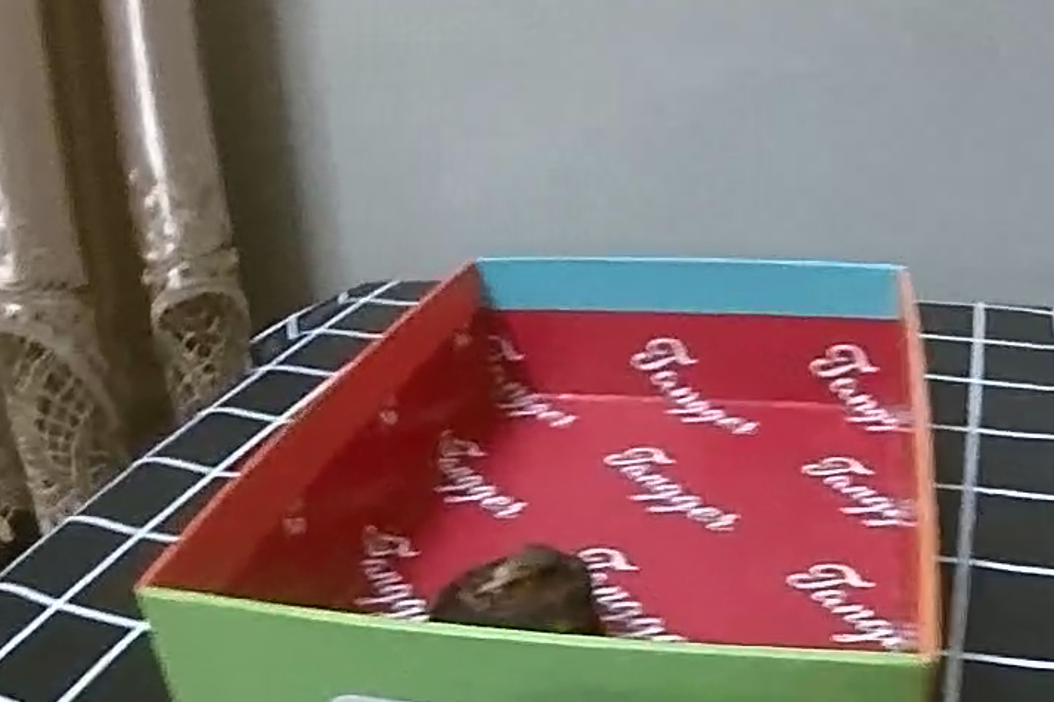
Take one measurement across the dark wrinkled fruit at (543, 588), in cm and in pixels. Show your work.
Actual size ≈ 3.5 cm
Opposite edges: (453, 579), (592, 593)
Size in the image = √((592 - 453)² + (593 - 579)²) = 140 px
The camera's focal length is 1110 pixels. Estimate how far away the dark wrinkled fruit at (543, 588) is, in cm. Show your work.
Distance from the camera = focal length × actual size / size in the image = 1110 × 3.5 / 140 = 27.8 cm
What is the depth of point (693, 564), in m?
0.33
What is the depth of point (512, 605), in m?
0.26
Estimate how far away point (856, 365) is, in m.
0.40
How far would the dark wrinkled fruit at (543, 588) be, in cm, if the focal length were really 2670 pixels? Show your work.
Distance from the camera = focal length × actual size / size in the image = 2670 × 3.5 / 140 = 66.8 cm
